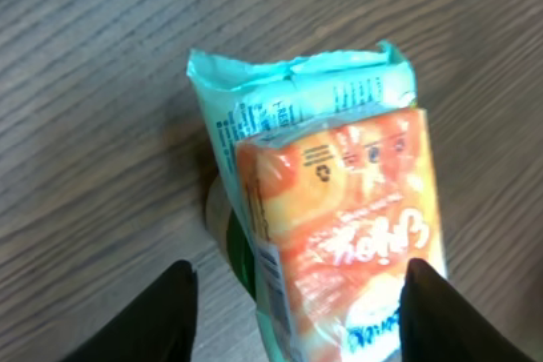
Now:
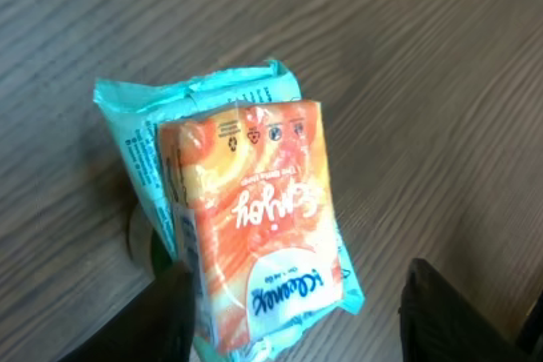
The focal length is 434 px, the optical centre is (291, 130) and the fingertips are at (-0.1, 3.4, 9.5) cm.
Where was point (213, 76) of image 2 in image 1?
[319, 58]
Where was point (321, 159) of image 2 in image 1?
[428, 177]
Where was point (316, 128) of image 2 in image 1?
[420, 142]
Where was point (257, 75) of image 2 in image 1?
[368, 61]
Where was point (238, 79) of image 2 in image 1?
[347, 64]
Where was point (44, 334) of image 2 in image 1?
[119, 287]
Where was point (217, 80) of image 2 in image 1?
[323, 63]
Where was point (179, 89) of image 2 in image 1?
[278, 70]
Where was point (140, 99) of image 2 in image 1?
[236, 76]
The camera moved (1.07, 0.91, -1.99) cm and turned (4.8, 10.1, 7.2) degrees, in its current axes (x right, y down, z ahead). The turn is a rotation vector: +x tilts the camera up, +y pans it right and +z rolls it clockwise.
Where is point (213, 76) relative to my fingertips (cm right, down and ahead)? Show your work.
Match in image 1: (319, 58)
Lens distortion: small
Corrected for the turn = (319, 58) rotated by (-4.8, -10.1, -7.2) degrees = (236, 97)
Parallax in x = 236 - 213 = 23 px
Pixels from centre = 236 - 291 = -55 px
Depth = (focal length * move right - pixels from centre * move ahead) / parallax = (434 * 1.07 - (-55) * (-1.99)) / 23 = (464.38 - 109.45) / 23 = 354.93 / 23 = 15.4 cm
Right of the camera = (x - centre x) * depth / focal length = (213 - 291) * 15.4 / 434 = -2.8 cm
Down from the camera = (y - centre y) * depth / focal length = (76 - 130) * 15.4 / 434 = -1.9 cm
Offset = (right, down, depth) - fingertips = (-2.8, -1.9, 15.4) - (-0.1, 3.4, 9.5) = (-2.7, -5.3, 5.9) cm
Is that point where the fingertips would close? no
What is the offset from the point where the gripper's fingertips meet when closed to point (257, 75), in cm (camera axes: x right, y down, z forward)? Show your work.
Match in image 1: (368, 61)
Lens distortion: small
Corrected for the turn = (368, 61) rotated by (-4.8, -10.1, -7.2) degrees = (284, 94)
Parallax in x = 284 - 257 = 27 px
Pixels from centre = 284 - 291 = -7 px
Depth = (focal length * move right - pixels from centre * move ahead) / parallax = (434 * 1.07 - (-7) * (-1.99)) / 27 = (464.38 - 13.93) / 27 = 450.45 / 27 = 16.7 cm
Right of the camera = (x - centre x) * depth / focal length = (257 - 291) * 16.7 / 434 = -1.3 cm
Down from the camera = (y - centre y) * depth / focal length = (75 - 130) * 16.7 / 434 = -2.1 cm
Offset = (right, down, depth) - fingertips = (-1.3, -2.1, 16.7) - (-0.1, 3.4, 9.5) = (-1.2, -5.5, 7.2) cm
Is that point where the fingertips would close? no
